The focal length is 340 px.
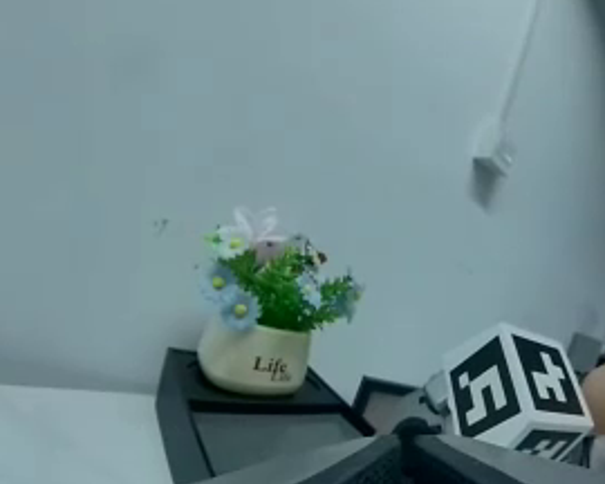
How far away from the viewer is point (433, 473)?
7.9cm

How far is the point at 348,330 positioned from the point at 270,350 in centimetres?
23.7

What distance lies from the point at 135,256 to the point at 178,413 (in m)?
0.190

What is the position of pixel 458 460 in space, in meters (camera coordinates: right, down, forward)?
(0.040, 0.060, 0.074)

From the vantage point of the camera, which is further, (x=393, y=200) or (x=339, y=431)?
(x=393, y=200)

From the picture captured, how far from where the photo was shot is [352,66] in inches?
19.10

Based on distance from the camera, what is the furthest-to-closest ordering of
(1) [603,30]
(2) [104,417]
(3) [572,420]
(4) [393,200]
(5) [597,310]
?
1. (5) [597,310]
2. (1) [603,30]
3. (4) [393,200]
4. (2) [104,417]
5. (3) [572,420]

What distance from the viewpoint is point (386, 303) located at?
23.28 inches

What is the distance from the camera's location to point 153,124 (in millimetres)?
393

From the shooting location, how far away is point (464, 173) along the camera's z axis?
62.8 centimetres

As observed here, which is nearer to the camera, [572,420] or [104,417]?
[572,420]

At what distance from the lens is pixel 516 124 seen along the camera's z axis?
0.684 m

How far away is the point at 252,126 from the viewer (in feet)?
1.450

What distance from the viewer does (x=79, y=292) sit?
1.251 feet

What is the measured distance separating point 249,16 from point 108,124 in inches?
8.50

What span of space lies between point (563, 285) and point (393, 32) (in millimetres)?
1051

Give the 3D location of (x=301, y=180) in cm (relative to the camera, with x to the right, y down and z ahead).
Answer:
(-0.3, -8.7, 48.5)

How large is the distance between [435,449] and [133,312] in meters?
0.412

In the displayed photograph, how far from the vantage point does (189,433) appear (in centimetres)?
27.2

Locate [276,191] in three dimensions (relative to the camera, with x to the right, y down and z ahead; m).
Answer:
(-0.036, -0.069, 0.471)

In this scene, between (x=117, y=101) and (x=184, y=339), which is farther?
(x=184, y=339)

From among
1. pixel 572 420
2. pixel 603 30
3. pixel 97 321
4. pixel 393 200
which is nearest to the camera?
pixel 572 420

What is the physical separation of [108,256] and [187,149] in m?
0.154
